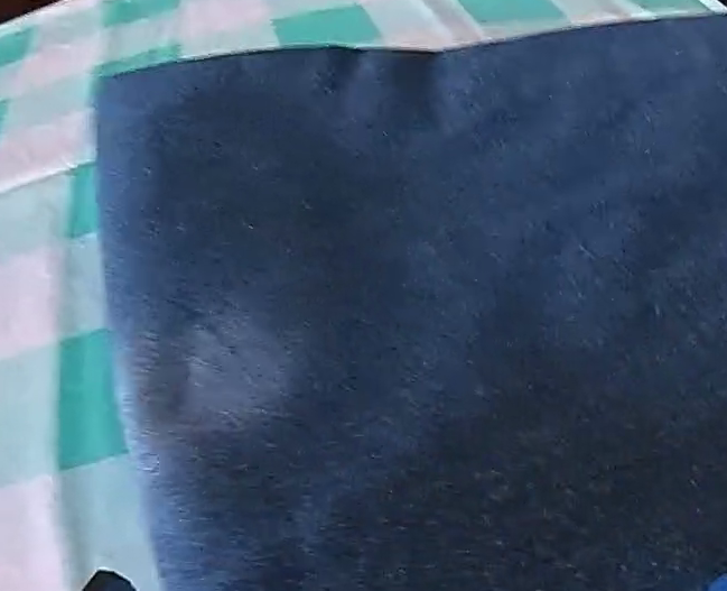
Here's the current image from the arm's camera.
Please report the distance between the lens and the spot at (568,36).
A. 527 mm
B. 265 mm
B. 265 mm
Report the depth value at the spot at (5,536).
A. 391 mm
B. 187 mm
B. 187 mm
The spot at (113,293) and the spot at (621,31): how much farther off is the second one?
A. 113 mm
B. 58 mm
B. 58 mm
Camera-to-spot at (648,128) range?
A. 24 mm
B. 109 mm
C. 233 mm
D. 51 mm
C. 233 mm
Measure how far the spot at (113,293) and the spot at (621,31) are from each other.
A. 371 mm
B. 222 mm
B. 222 mm
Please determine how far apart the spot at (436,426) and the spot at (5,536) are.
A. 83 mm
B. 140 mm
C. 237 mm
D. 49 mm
B. 140 mm
